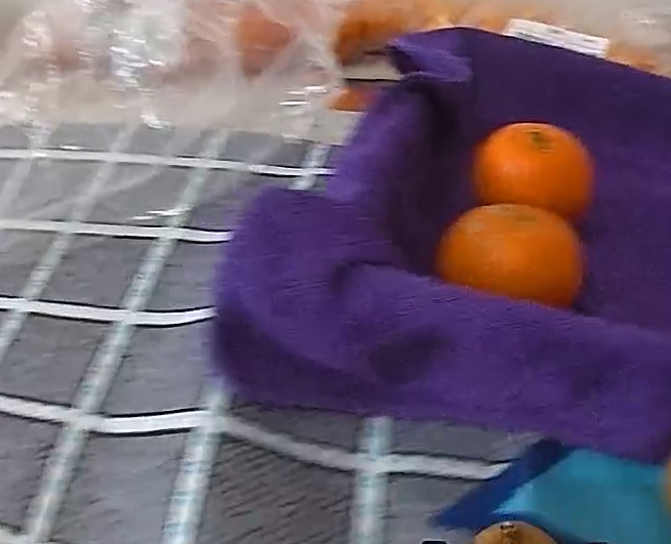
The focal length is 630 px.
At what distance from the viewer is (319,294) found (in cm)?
14.6

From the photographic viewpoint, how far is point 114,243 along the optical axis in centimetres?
21.9

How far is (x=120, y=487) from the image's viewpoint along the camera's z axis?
0.145 m

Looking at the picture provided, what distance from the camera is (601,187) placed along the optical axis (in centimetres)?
24.6

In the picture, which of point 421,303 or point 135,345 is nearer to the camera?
point 421,303

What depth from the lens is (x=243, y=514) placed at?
5.32 inches

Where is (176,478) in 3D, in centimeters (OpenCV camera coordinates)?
(-4.0, 4.7, 14.2)

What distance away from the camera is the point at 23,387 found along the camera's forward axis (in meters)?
0.171

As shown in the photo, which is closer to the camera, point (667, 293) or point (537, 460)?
point (537, 460)

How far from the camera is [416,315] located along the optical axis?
0.471 ft

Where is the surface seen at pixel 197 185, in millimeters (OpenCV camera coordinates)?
(-54, -34, 239)

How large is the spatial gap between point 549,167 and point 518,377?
84 mm

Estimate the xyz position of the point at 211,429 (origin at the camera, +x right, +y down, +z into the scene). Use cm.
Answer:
(-3.1, 3.7, 15.1)

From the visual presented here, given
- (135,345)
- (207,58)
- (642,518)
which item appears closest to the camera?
(642,518)

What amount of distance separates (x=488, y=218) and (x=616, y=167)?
0.123m

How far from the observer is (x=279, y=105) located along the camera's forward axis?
248 mm

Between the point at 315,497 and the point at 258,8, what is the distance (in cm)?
22.4

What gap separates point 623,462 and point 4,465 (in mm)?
168

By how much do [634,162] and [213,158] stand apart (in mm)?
185

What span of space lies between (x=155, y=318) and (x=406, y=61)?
159mm

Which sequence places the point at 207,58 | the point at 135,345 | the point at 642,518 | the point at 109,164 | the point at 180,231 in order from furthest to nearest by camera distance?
the point at 207,58, the point at 109,164, the point at 180,231, the point at 135,345, the point at 642,518

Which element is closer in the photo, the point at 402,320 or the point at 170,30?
the point at 402,320

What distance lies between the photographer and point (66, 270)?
21.0cm
